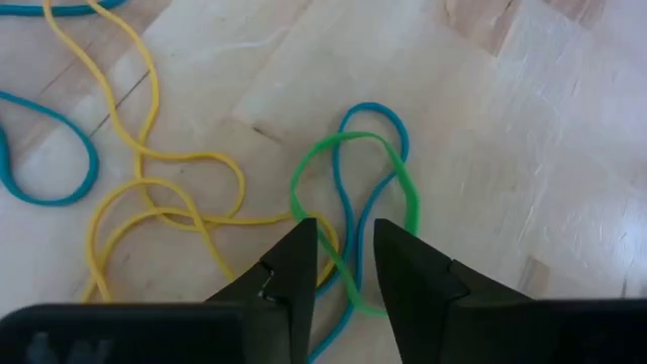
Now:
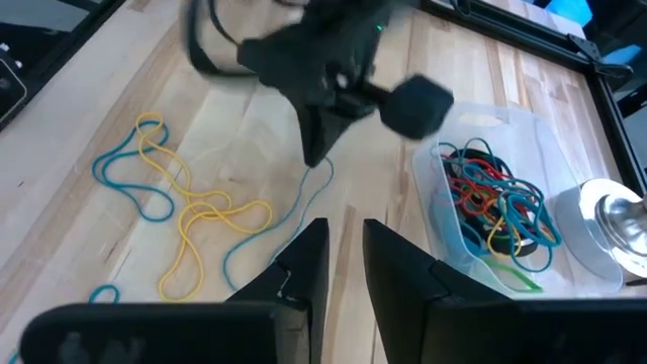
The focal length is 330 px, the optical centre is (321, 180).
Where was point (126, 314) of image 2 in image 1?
on the gripper
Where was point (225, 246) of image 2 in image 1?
hidden
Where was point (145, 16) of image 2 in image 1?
out of view
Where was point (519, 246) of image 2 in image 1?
out of view
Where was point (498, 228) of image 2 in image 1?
out of view
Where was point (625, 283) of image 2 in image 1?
out of view
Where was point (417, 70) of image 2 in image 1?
out of view
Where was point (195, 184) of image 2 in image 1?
[167, 125]
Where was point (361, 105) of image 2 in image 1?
out of view
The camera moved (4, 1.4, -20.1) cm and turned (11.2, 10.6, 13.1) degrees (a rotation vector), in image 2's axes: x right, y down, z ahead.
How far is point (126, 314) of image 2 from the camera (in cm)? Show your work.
Same point in image 1: it moves with the camera, so can't triangulate
Depth: about 3.3 cm
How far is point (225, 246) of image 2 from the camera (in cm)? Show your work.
Same point in image 1: hidden, so can't triangulate
Depth: about 28.8 cm
